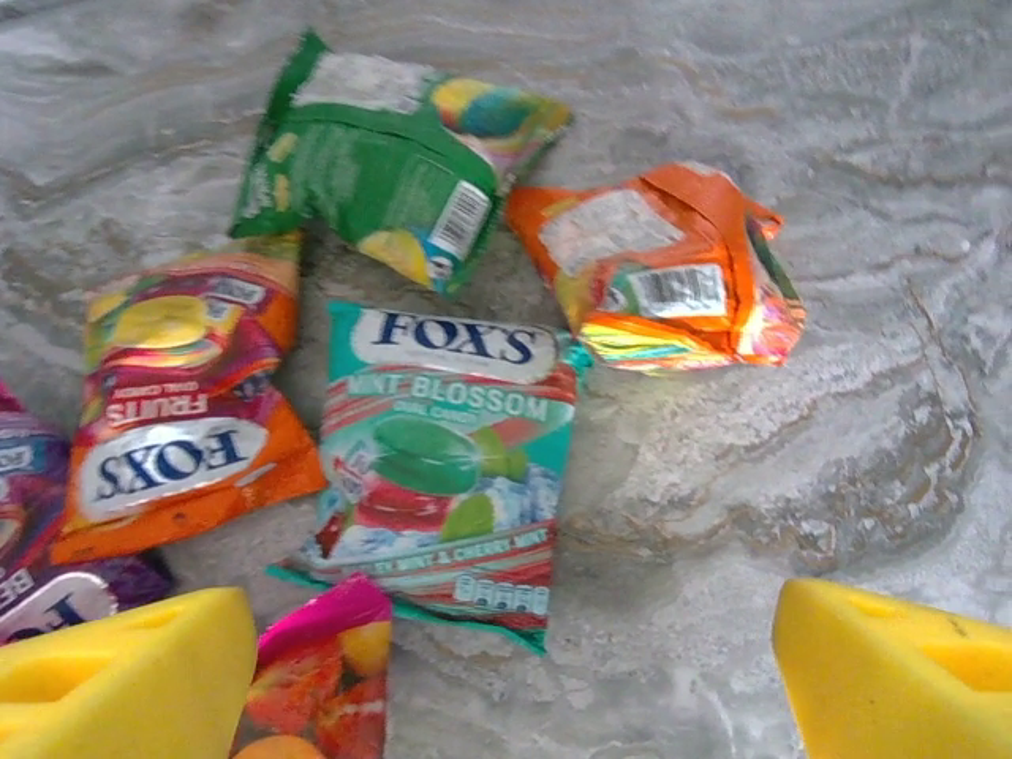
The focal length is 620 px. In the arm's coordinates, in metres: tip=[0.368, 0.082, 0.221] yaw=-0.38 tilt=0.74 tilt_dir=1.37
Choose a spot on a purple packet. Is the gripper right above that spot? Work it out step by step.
Purple packet: at (43, 596)
Going straight down, the gripper lands at: (585, 575)
Offset right in the picture ~ -0.252 m
Offset up in the picture ~ -0.006 m
Picture right, in the arm's axes = (cos(yaw), sin(yaw)) = (cos(-0.38), sin(-0.38)) = (0.929, -0.371)
Picture up, in the arm's axes = (-sin(yaw), cos(yaw)) = (0.371, 0.929)
Move = offset right * picture right + offset up * picture up = -0.252 * (0.929, -0.371) + (-0.006) * (0.371, 0.929) = (-0.236, 0.088) m
New position = tip + move = (0.368, 0.082) + (-0.236, 0.088) = (0.132, 0.170) m
Distance to move = sqrt((-0.236)**2 + 0.088**2) = 0.252 m
Lined up (within 0.02 m)? 0.252 >= 0.02, so no
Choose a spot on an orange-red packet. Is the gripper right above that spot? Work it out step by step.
Orange-red packet: at (187, 441)
Going straight down, the gripper lands at: (585, 575)
Offset right in the picture ~ -0.182 m
Offset up in the picture ~ 0.064 m
Picture right, in the arm's axes = (cos(yaw), sin(yaw)) = (cos(-0.38), sin(-0.38)) = (0.929, -0.371)
Picture up, in the arm's axes = (-sin(yaw), cos(yaw)) = (0.371, 0.929)
Move = offset right * picture right + offset up * picture up = -0.182 * (0.929, -0.371) + 0.064 * (0.371, 0.929) = (-0.145, 0.127) m
New position = tip + move = (0.368, 0.082) + (-0.145, 0.127) = (0.223, 0.209) m
Distance to move = sqrt((-0.145)**2 + 0.127**2) = 0.193 m
Lined up (within 0.02 m)? 0.193 >= 0.02, so no
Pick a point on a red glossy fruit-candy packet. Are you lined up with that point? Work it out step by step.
Red glossy fruit-candy packet: at (318, 691)
Going straight down, the gripper lands at: (585, 575)
Offset right in the picture ~ -0.104 m
Offset up in the picture ~ -0.042 m
Picture right, in the arm's axes = (cos(yaw), sin(yaw)) = (cos(-0.38), sin(-0.38)) = (0.929, -0.371)
Picture up, in the arm's axes = (-sin(yaw), cos(yaw)) = (0.371, 0.929)
Move = offset right * picture right + offset up * picture up = -0.104 * (0.929, -0.371) + (-0.042) * (0.371, 0.929) = (-0.112, 0.000) m
New position = tip + move = (0.368, 0.082) + (-0.112, 0.000) = (0.256, 0.082) m
Distance to move = sqrt((-0.112)**2 + 0.000**2) = 0.112 m
Lined up (within 0.02 m)? 0.112 >= 0.02, so no
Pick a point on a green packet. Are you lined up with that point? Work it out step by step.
Green packet: at (405, 154)
Going straight down, the gripper lands at: (585, 575)
Offset right in the picture ~ -0.070 m
Offset up in the picture ~ 0.191 m
Picture right, in the arm's axes = (cos(yaw), sin(yaw)) = (cos(-0.38), sin(-0.38)) = (0.929, -0.371)
Picture up, in the arm's axes = (-sin(yaw), cos(yaw)) = (0.371, 0.929)
Move = offset right * picture right + offset up * picture up = -0.070 * (0.929, -0.371) + 0.191 * (0.371, 0.929) = (0.006, 0.203) m
New position = tip + move = (0.368, 0.082) + (0.006, 0.203) = (0.374, 0.285) m
Distance to move = sqrt(0.006**2 + 0.203**2) = 0.203 m
Lined up (within 0.02 m)? 0.203 >= 0.02, so no
